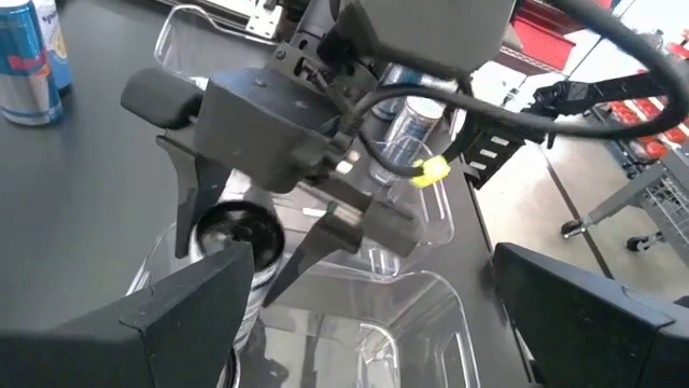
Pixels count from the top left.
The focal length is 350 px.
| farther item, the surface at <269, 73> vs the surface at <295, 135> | The surface at <269, 73> |
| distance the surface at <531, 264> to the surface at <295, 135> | 90mm |
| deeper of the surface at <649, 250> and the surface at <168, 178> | The surface at <649, 250> |
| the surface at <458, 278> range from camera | 471mm |
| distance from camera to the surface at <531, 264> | 89mm |
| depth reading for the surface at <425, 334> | 331mm |
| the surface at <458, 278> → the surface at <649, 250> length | 2743mm |
